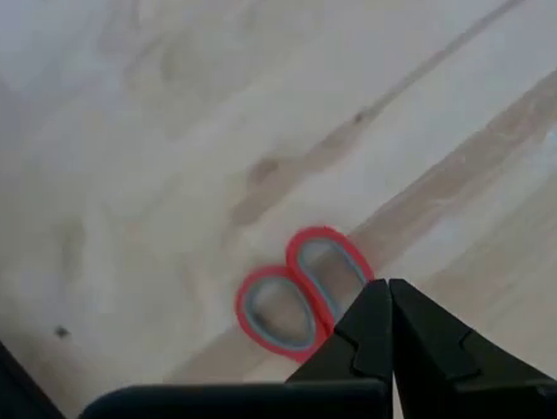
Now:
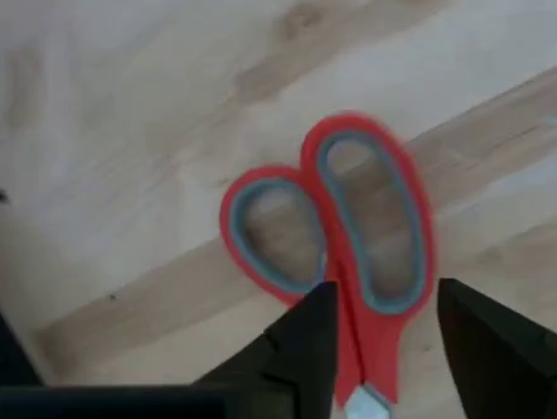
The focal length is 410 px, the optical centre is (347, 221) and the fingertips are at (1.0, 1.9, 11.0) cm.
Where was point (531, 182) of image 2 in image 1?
[430, 243]
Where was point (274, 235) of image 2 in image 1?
[274, 313]
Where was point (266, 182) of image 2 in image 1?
[263, 278]
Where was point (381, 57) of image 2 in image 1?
[322, 183]
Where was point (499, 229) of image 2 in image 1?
[420, 273]
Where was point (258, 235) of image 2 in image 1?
[264, 316]
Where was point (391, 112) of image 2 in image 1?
[335, 217]
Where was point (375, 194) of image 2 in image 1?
[336, 270]
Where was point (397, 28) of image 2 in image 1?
[329, 164]
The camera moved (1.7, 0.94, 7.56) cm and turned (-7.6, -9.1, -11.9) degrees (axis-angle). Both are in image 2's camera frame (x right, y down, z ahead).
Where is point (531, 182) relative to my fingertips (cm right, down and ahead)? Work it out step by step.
In image 1: (430, 243)
Lens distortion: small
Corrected for the turn = (430, 243) rotated by (7.6, 9.1, 11.9) degrees = (499, 213)
Parallax in x = 499 - 531 = -32 px
Pixels from centre = 499 - 347 = 152 px
Depth = (focal length * move right - pixels from centre * move ahead) / parallax = (410 * 1.7 - 152 * 7.56) / (-32) = (697 - 1149.12) / (-32) = -452.12 / (-32) = 14.1 cm
Right of the camera = (x - centre x) * depth / focal length = (531 - 347) * 14.1 / 410 = 6.3 cm
Down from the camera = (y - centre y) * depth / focal length = (182 - 221) * 14.1 / 410 = -1.3 cm
From the fingertips = (right, down, depth) - fingertips = (6.3, -1.3, 14.1) - (1.0, 1.9, 11.0) = (5.3, -3.2, 3.1) cm
Between the fingers? no
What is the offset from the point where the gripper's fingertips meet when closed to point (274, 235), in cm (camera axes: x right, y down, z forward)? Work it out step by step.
In image 1: (274, 313)
Lens distortion: small
Corrected for the turn = (274, 313) rotated by (7.6, 9.1, 11.9) degrees = (329, 247)
Parallax in x = 329 - 274 = 55 px
Pixels from centre = 329 - 347 = -18 px
Depth = (focal length * move right - pixels from centre * move ahead) / parallax = (410 * 1.7 - (-18) * 7.56) / 55 = (697 - (-136.08)) / 55 = 833.08 / 55 = 15.1 cm
Right of the camera = (x - centre x) * depth / focal length = (274 - 347) * 15.1 / 410 = -2.7 cm
Down from the camera = (y - centre y) * depth / focal length = (235 - 221) * 15.1 / 410 = 0.5 cm
From the fingertips = (right, down, depth) - fingertips = (-2.7, 0.5, 15.1) - (1.0, 1.9, 11.0) = (-3.7, -1.4, 4.1) cm
Between the fingers? no
